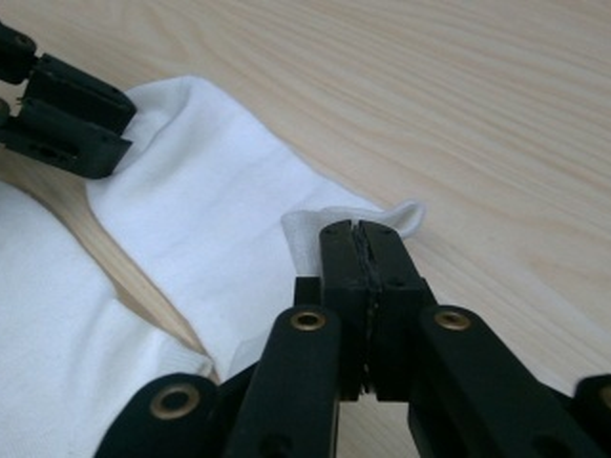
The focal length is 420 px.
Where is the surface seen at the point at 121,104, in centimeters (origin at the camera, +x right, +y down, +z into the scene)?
(-8.3, -5.6, 18.8)

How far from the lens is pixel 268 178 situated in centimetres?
18.1

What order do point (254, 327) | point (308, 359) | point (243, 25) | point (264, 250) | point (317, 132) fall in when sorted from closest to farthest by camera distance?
point (308, 359)
point (254, 327)
point (264, 250)
point (317, 132)
point (243, 25)

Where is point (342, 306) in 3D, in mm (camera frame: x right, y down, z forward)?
(7, 14, 74)

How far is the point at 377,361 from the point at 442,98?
0.166m

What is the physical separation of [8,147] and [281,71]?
13.0 cm

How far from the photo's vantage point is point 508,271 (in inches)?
5.99

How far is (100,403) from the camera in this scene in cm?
13.7

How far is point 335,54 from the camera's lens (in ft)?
0.748

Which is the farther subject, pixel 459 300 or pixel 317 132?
pixel 317 132

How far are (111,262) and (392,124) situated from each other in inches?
5.40

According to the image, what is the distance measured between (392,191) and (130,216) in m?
0.110

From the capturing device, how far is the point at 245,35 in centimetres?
24.2

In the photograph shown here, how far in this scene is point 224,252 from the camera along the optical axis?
0.164 meters

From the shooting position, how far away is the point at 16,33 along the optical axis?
171 mm

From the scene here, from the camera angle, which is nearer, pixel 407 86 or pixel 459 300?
pixel 459 300

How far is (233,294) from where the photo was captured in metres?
0.153

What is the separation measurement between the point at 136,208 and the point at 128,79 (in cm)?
9.3

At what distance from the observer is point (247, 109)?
205 mm

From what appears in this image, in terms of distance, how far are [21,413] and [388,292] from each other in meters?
0.135

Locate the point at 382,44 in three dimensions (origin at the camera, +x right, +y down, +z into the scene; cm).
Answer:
(4.3, -10.3, 23.0)

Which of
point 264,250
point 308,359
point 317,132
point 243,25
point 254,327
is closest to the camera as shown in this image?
point 308,359

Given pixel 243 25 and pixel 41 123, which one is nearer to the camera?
pixel 41 123
